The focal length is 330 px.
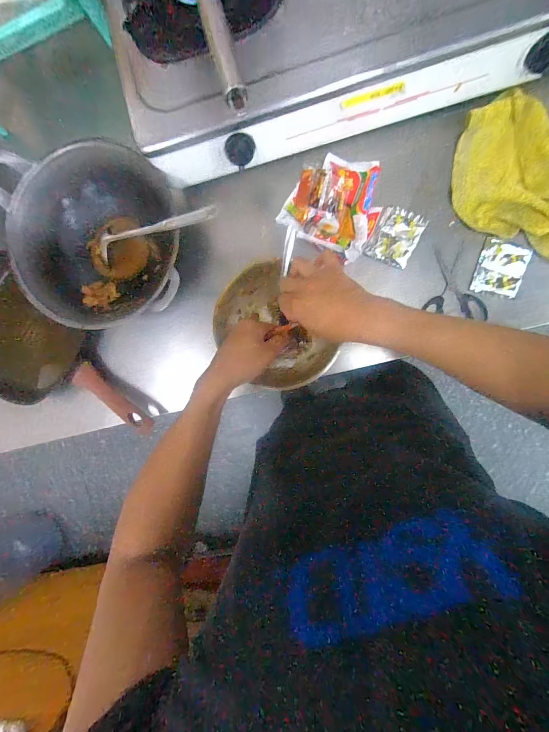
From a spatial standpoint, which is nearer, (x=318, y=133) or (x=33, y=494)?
(x=318, y=133)

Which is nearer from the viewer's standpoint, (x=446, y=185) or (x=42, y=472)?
(x=446, y=185)

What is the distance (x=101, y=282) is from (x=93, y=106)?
396 millimetres

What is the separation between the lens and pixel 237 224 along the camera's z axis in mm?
625

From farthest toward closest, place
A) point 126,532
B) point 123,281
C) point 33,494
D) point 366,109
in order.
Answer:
point 33,494 > point 123,281 > point 366,109 > point 126,532

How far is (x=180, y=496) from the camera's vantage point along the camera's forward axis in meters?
0.366

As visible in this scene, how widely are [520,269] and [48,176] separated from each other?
0.746 metres

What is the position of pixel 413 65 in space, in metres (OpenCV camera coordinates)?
(0.182, -0.394, 0.431)

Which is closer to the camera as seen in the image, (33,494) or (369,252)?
(369,252)

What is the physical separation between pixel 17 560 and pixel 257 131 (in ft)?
5.973

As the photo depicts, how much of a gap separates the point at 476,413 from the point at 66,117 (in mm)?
884

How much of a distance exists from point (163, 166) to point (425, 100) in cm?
39.1

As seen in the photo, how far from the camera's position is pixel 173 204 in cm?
59.3

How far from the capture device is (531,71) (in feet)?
1.436

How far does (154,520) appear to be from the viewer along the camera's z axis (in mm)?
344

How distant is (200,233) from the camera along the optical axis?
2.053 feet

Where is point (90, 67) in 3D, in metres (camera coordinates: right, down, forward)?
(-0.345, -0.561, 0.618)

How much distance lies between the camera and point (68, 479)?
1563 mm

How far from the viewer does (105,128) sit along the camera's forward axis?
2.281 ft

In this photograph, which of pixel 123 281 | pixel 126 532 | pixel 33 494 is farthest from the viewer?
pixel 33 494

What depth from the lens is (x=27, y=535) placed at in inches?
57.28

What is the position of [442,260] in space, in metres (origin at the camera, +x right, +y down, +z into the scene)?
(0.267, -0.167, 0.521)
